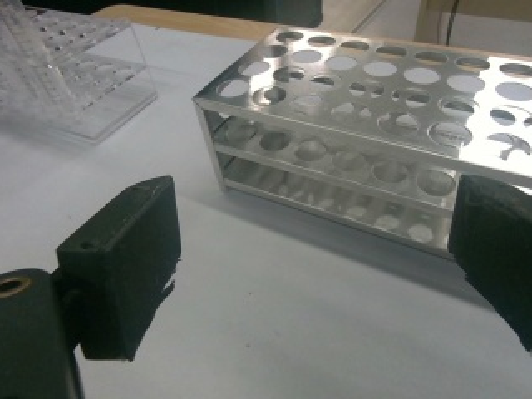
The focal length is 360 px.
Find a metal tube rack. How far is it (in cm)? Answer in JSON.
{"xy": [354, 117], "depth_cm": 17.5}
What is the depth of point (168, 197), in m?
0.092
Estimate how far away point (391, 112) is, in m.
0.175
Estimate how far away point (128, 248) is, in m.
0.073
